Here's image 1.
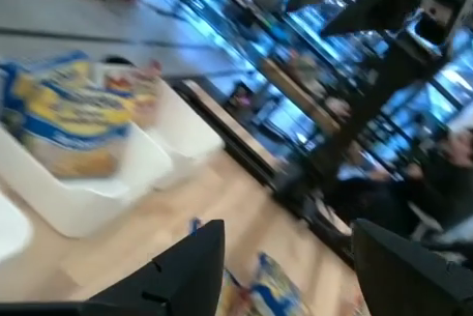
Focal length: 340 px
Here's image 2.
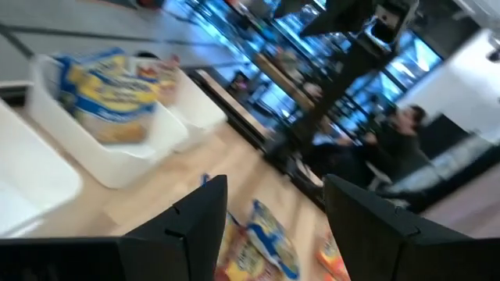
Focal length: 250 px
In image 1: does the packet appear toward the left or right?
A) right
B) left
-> B) left
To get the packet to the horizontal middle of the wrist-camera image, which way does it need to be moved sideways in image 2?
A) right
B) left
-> A) right
